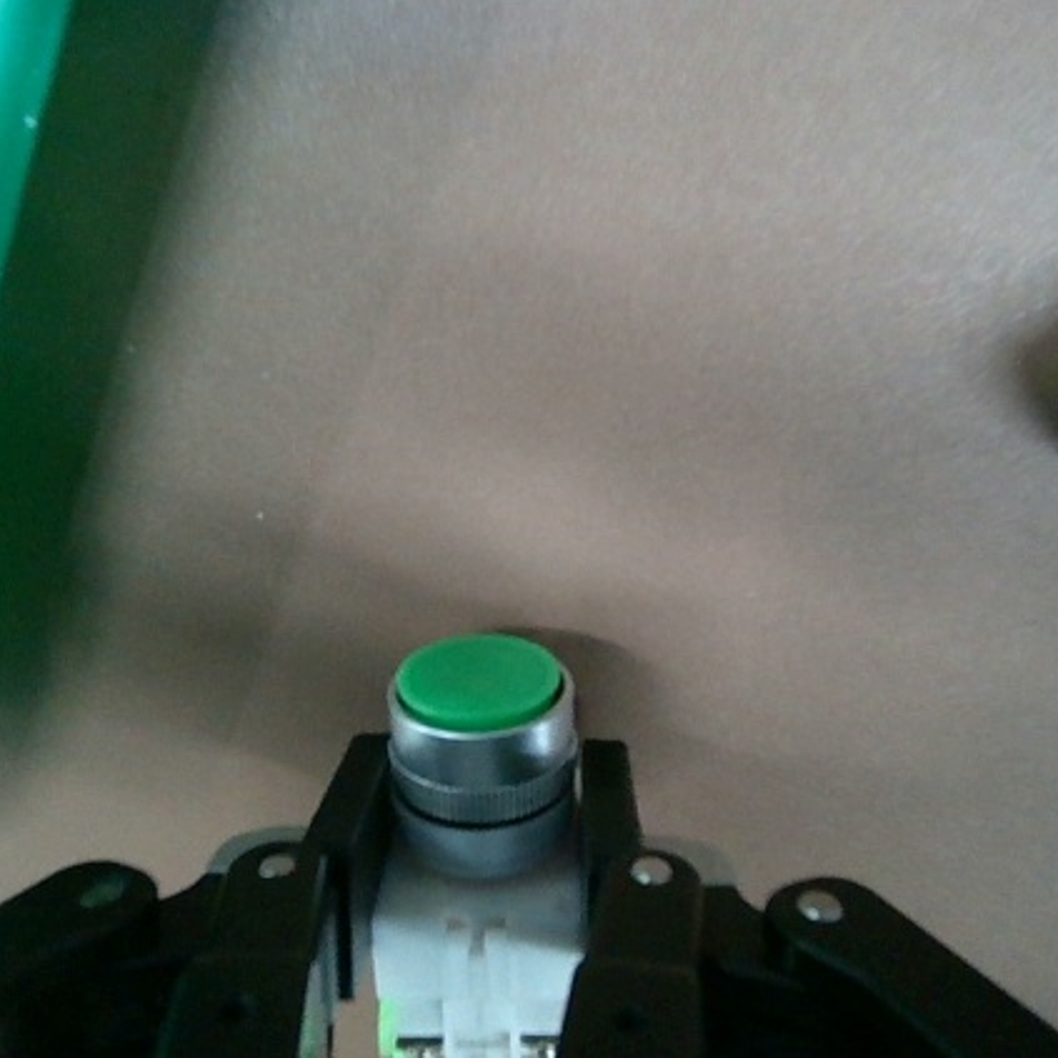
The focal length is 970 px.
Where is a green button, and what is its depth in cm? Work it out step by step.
Position in the image: (466, 684)
Opposite edges: (396, 684), (561, 684)
Apparent size = 561 - 396 = 165 px
Actual size ≈ 2.4 cm
Depth = focal length · actual size / apparent size = 970 · 2.4 / 165 = 14.1 cm
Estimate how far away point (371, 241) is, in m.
0.14
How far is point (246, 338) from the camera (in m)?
0.15
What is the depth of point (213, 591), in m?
0.16
